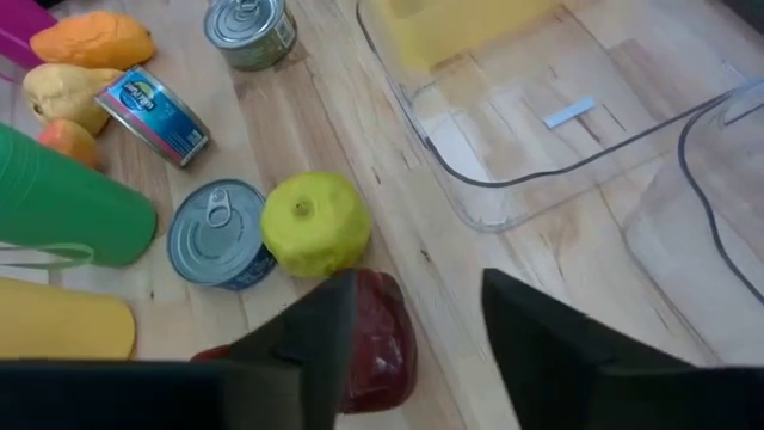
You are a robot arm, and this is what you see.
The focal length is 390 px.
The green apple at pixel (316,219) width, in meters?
0.072m
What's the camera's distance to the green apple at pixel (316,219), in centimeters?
24.8cm
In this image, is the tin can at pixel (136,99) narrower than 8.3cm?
yep
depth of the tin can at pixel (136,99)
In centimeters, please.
30.2cm
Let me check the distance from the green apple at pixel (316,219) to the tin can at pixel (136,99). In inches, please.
7.3in
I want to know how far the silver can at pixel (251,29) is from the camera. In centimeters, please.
36.7cm
